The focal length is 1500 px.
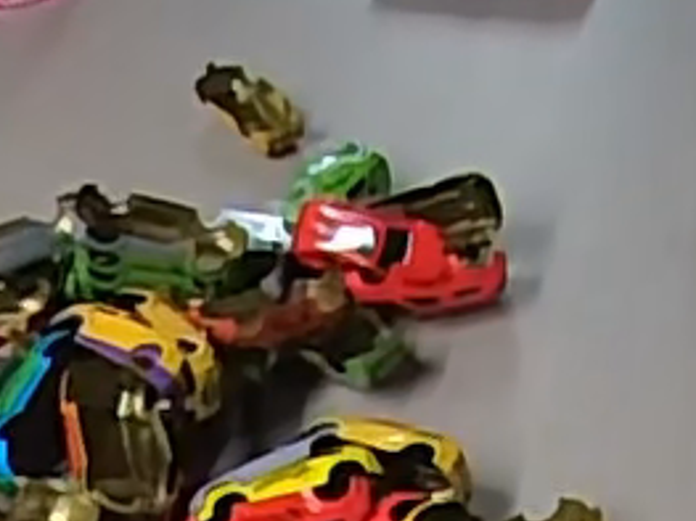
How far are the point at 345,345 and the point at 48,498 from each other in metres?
0.129

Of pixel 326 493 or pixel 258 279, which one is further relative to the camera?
pixel 258 279

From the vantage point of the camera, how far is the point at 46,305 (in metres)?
0.596

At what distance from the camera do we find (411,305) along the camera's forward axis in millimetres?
561

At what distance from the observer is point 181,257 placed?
1.889 ft

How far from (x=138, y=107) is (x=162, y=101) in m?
0.014

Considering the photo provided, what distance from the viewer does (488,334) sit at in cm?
56.4

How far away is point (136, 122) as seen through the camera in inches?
29.27

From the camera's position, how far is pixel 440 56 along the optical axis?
0.718 meters

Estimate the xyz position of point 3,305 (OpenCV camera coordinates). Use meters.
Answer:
(-0.133, 0.018, 0.599)

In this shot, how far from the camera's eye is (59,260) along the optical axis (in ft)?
1.998

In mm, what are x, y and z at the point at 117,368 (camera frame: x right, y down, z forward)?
(-78, 37, 521)

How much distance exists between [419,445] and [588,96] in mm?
297

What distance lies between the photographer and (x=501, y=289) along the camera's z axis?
22.10 inches

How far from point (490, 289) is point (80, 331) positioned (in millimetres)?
149

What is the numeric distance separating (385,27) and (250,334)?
0.752 feet

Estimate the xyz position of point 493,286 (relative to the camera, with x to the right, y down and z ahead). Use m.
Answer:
(0.055, 0.010, 0.559)

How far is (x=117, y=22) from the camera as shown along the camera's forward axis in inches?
28.86

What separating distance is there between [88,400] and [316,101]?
258 mm
